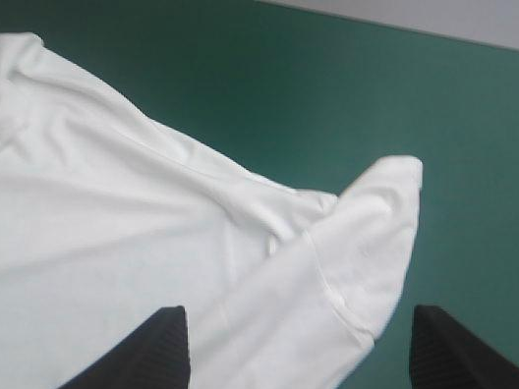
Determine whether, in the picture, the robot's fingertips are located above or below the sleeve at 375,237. In the picture, the robot's fingertips are below the sleeve at 375,237.
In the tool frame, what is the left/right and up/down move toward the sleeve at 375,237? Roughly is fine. The gripper should go 8 cm right and 11 cm down.
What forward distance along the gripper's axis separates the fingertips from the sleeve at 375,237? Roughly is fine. 33 cm along the approach axis.
